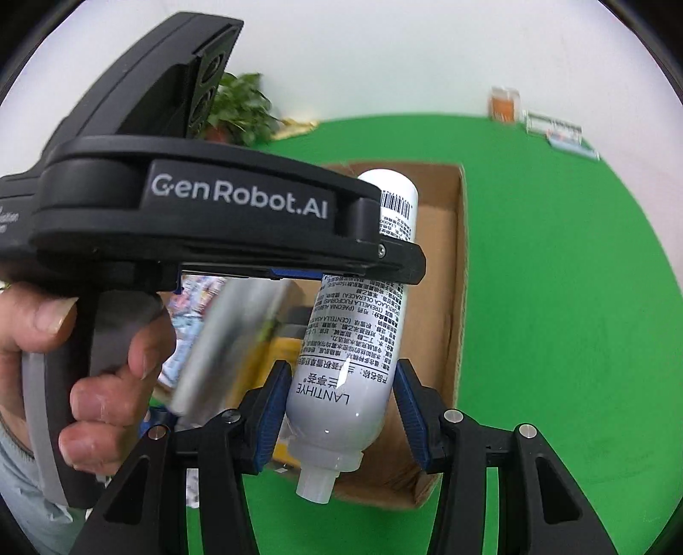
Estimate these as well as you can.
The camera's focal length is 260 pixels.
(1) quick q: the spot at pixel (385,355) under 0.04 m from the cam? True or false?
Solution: False
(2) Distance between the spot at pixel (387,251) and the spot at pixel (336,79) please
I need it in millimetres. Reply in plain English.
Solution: The real-world distance between the spot at pixel (387,251) and the spot at pixel (336,79) is approximately 812 mm.
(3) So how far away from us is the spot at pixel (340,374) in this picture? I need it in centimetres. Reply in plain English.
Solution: Along the camera's viewing axis, the spot at pixel (340,374) is 9.6 cm out.
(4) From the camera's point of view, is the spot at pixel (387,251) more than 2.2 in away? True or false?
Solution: True
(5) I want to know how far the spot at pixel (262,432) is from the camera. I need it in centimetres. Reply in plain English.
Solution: The distance between the lens and the spot at pixel (262,432) is 7.2 cm.
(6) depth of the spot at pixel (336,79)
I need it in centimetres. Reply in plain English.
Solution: From where the picture was taken, the spot at pixel (336,79) is about 59.3 cm away.
